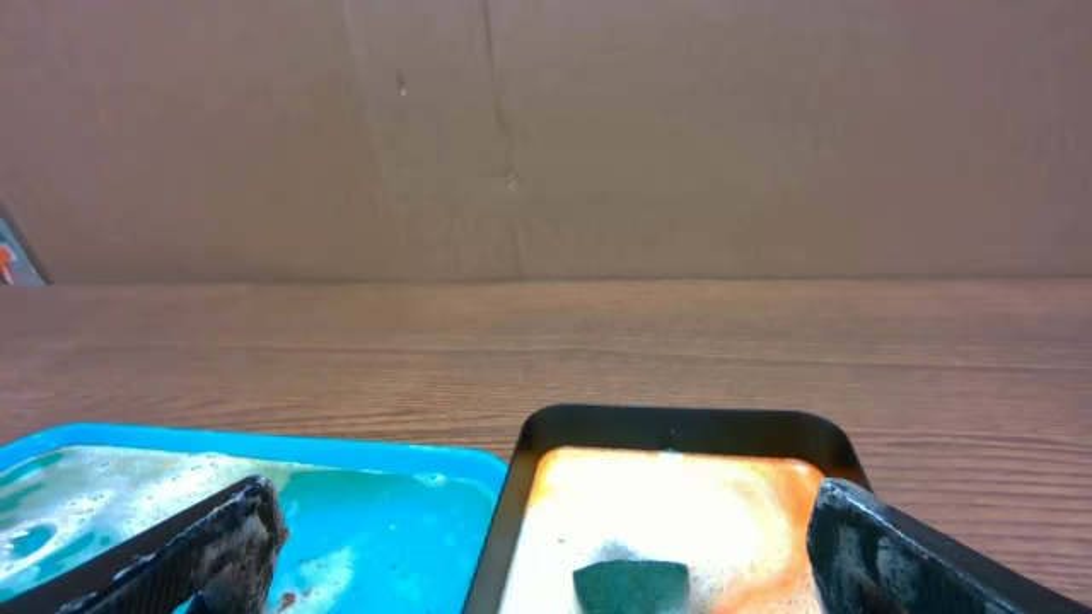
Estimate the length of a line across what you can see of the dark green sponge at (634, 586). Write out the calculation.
Actual span ≈ 5.1 cm
Edge pixels: (574, 586), (688, 586)
Span in pixels = 688 - 574 = 114 px
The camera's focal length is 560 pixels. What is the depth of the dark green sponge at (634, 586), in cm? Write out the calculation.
Distance = focal length * actual span / span in pixels = 560 * 5.1 / 114 = 25.1 cm
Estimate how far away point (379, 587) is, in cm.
29.1
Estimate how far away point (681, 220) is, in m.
0.588
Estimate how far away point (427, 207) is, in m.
0.638
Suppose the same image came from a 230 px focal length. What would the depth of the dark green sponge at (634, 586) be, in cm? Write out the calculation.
Distance = focal length * actual span / span in pixels = 230 * 5.1 / 114 = 10.3 cm
